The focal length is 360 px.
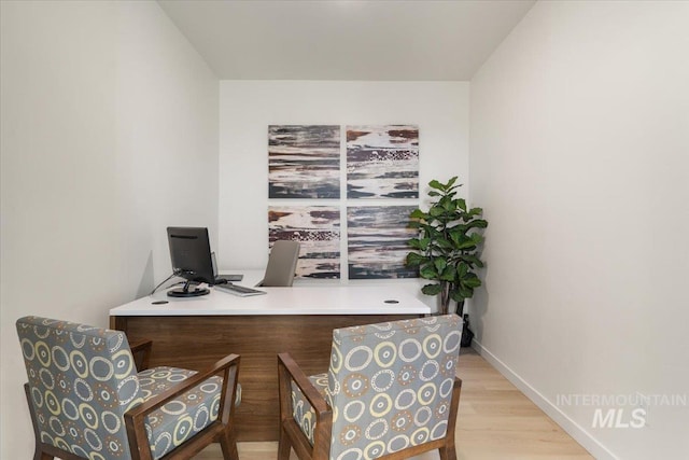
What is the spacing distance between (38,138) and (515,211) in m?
3.18

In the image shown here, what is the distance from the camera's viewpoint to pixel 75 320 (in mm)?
1904

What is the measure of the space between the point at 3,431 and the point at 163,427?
770mm

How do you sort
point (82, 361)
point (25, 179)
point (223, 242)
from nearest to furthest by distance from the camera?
point (82, 361), point (25, 179), point (223, 242)

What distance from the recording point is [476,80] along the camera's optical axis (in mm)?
3980

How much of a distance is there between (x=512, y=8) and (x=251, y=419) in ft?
11.2

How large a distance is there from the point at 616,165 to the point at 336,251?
2779 mm

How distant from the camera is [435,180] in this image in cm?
408

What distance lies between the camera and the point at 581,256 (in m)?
2.18

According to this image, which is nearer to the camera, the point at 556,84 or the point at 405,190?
the point at 556,84

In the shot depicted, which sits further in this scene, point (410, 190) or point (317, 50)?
point (410, 190)

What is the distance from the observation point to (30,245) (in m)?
1.63

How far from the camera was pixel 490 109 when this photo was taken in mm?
3590

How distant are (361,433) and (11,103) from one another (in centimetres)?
197

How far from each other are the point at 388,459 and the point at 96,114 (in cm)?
231

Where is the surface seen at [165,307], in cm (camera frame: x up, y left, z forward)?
(-43, 100, 201)

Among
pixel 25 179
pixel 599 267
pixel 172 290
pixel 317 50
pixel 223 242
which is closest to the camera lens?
pixel 25 179

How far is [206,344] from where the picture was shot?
2045 millimetres

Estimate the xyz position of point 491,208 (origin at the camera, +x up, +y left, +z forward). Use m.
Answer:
(0.21, -1.44, 3.53)

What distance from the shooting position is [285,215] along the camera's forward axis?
163 inches

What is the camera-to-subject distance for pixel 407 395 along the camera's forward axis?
51.9 inches

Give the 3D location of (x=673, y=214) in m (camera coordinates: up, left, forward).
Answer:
(0.07, -1.45, 1.59)
